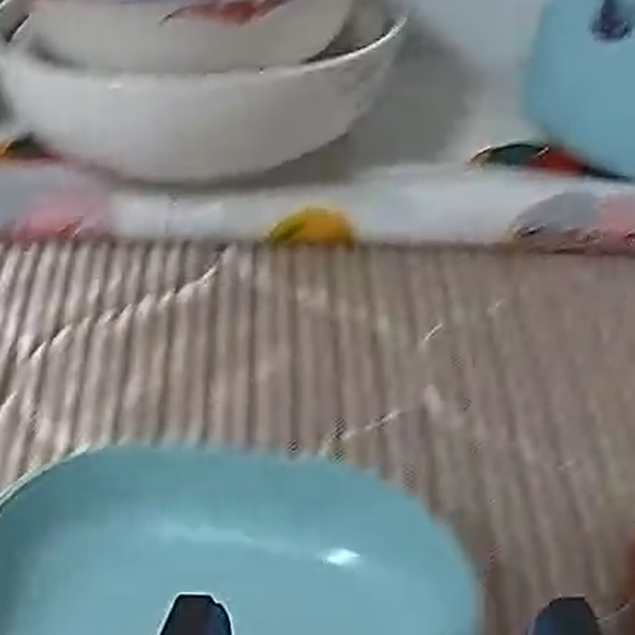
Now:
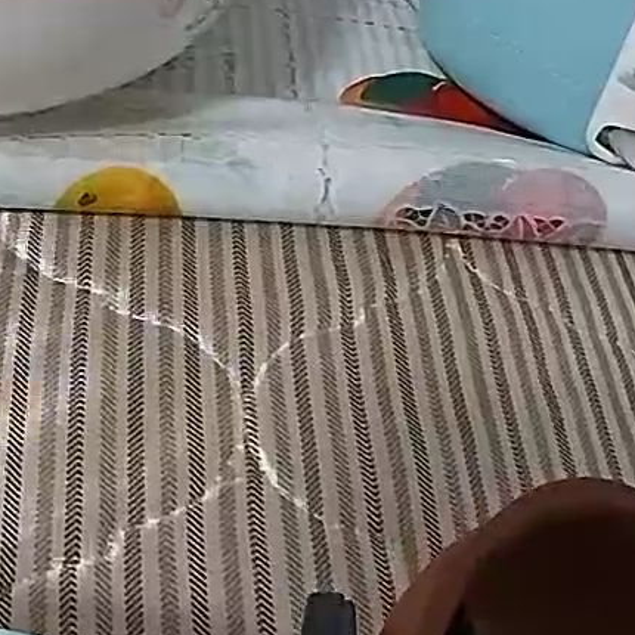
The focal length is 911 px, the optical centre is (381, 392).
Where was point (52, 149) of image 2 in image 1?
[262, 200]
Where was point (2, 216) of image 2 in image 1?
[229, 246]
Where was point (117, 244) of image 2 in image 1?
[314, 263]
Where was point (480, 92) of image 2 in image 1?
[572, 148]
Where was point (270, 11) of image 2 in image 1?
[410, 103]
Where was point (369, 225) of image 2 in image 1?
[497, 244]
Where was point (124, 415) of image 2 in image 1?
[328, 369]
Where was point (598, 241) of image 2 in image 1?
out of view
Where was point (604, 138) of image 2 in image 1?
out of view
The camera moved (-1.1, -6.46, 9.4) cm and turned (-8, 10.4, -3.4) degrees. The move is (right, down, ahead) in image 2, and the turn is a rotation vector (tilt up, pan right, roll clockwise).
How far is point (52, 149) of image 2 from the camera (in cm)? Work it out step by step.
Match in image 1: (262, 200)
Lens distortion: too large to triangulate
Estimated depth: about 25.2 cm
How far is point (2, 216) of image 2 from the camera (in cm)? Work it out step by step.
Match in image 1: (229, 246)
Lens distortion: too large to triangulate
Estimated depth: about 25.9 cm
